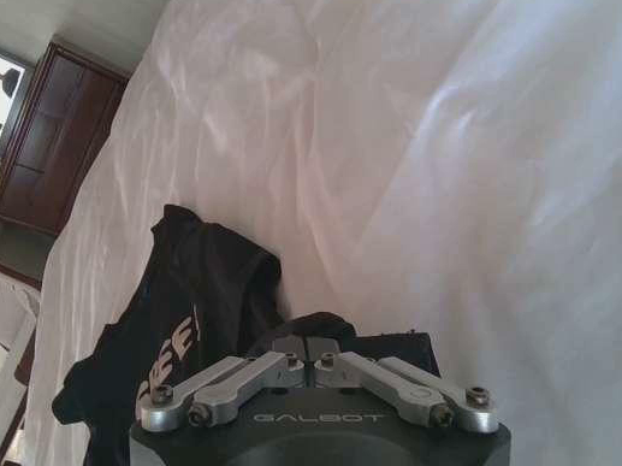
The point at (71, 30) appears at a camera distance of 2914 mm.
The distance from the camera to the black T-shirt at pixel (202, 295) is 536 mm.
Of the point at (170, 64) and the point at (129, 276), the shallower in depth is the point at (129, 276).
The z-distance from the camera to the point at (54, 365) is 1042 mm.
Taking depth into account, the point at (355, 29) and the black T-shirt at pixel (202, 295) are 325 mm apart.
